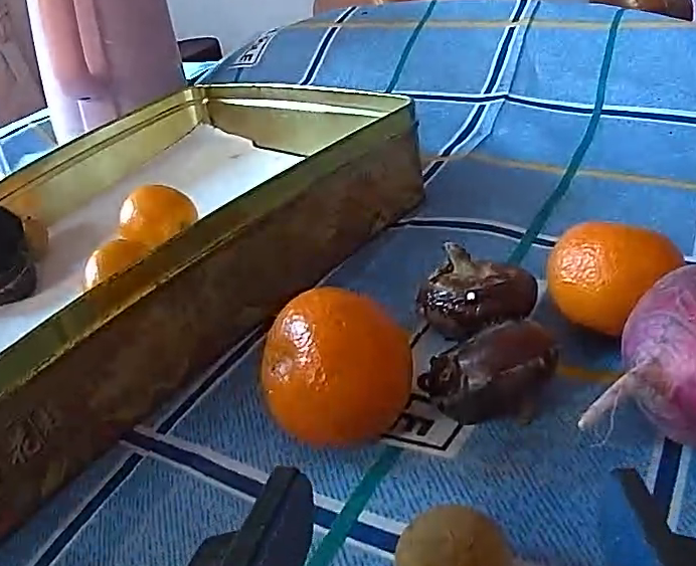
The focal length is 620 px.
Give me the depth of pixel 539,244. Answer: 25.8 centimeters
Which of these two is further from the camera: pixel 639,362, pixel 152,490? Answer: pixel 152,490
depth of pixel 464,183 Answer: 31.8 centimeters
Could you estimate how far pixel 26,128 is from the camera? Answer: 57.0 centimeters
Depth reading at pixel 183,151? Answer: 40.6 centimeters
